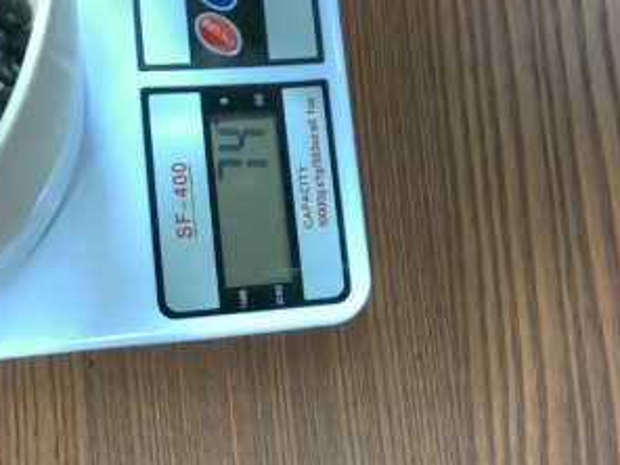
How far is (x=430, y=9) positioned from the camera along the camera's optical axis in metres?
0.235

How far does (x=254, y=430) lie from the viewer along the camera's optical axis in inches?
8.29

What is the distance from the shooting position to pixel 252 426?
0.211 m

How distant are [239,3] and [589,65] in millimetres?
119

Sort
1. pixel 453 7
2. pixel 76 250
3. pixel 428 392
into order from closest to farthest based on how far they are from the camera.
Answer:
pixel 76 250 < pixel 428 392 < pixel 453 7

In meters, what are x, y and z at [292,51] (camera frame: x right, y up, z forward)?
(-0.006, 0.055, 0.213)

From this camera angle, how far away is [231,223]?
201 mm

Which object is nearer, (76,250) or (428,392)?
(76,250)

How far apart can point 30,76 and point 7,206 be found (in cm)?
2.7

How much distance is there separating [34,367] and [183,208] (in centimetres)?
7.1

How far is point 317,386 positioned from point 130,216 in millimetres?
78

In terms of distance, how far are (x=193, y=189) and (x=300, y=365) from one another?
0.064 metres

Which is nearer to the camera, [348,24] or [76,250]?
[76,250]

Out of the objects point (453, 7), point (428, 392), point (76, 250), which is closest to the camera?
point (76, 250)

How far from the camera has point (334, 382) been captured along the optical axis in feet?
0.703

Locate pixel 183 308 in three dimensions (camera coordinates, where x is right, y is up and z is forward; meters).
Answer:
(-0.037, -0.022, 0.195)

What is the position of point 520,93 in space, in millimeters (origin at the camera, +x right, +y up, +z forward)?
(70, 46, 232)

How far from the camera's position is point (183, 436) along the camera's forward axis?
20.9cm

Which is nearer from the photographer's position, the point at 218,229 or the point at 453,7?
the point at 218,229

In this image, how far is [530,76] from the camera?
0.233 metres

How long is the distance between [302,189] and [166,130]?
0.143ft

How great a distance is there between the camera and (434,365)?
0.710 ft

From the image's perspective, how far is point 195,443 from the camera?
0.209m
